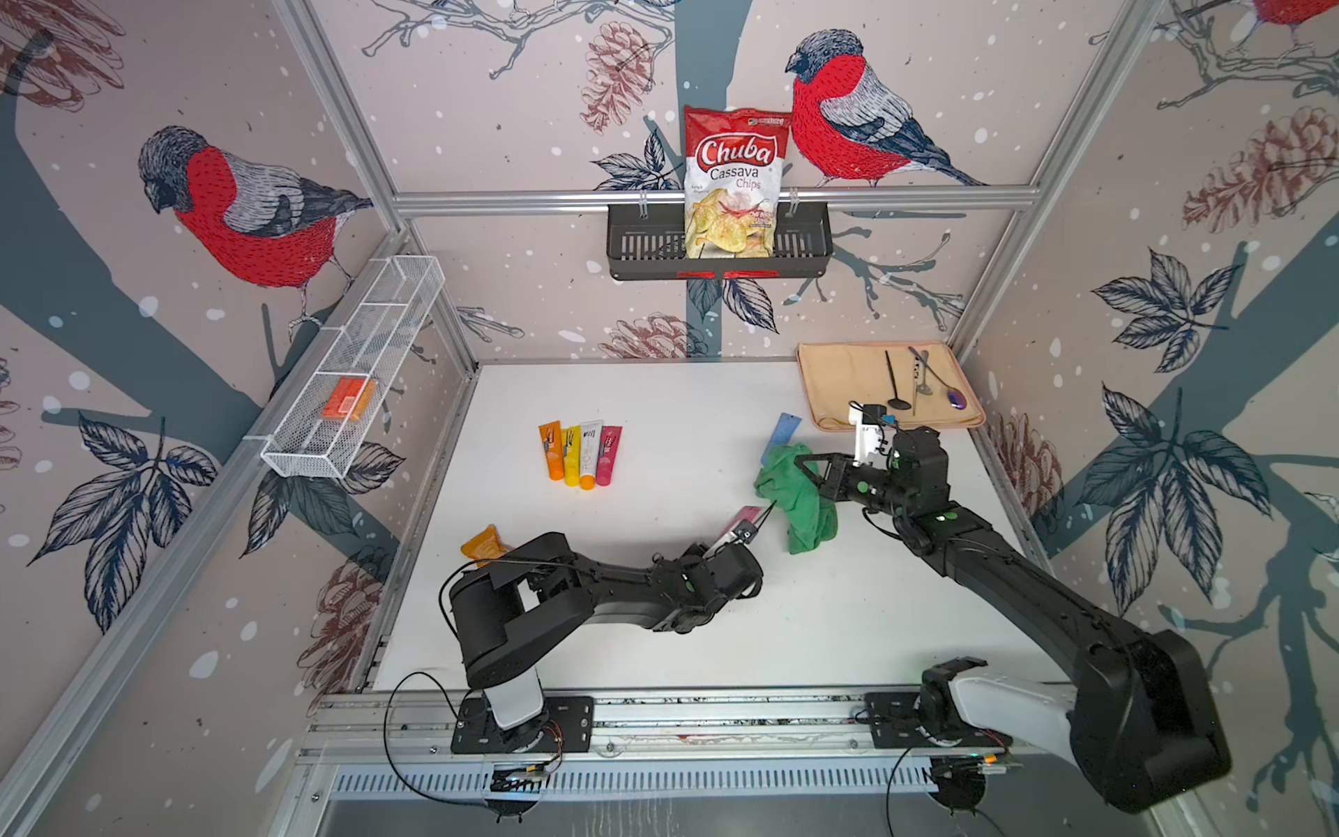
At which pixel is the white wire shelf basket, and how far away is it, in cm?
(392, 298), 91.2 cm
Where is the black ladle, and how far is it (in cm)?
(897, 403), 114.2 cm
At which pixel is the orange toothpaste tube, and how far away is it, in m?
(551, 434), 1.087 m
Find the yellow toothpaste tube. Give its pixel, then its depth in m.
(571, 436), 1.082 m
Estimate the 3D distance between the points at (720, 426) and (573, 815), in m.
0.696
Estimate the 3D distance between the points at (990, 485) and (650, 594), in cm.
78.9
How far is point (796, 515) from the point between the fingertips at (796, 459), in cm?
9.1
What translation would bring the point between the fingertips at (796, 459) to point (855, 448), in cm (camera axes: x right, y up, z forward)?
6.9, 2.4, -8.0
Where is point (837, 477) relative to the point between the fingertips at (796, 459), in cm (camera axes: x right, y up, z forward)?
3.7, -1.5, -10.1
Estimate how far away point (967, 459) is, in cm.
107.1
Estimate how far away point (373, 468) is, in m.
0.919
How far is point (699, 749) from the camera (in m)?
0.734
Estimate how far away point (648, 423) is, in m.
1.113
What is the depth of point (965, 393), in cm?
115.3
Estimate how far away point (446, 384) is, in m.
1.219
